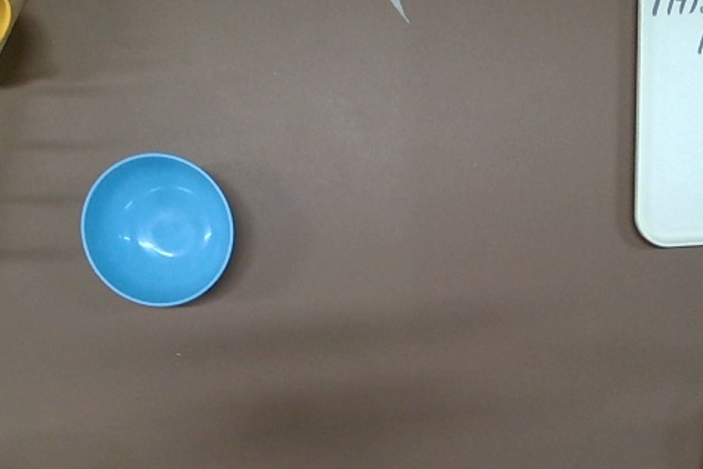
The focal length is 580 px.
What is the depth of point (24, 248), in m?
0.556
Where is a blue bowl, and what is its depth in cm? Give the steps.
Location: (156, 217)
Opposite edges: (102, 175), (211, 284)
Span in the image = sqrt((211 - 102)^2 + (284 - 175)^2) = 154 px
Physical span: about 13.5 cm
Distance = focal length * physical span / span in the image = 580 * 13.5 / 154 = 50.8 cm
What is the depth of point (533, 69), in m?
0.537
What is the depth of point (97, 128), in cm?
54.0
